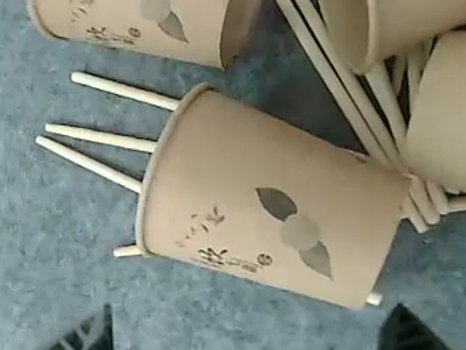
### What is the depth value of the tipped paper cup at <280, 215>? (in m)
0.214 m

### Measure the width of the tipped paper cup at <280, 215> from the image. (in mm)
61 mm

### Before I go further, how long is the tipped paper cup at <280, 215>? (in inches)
3.5 in

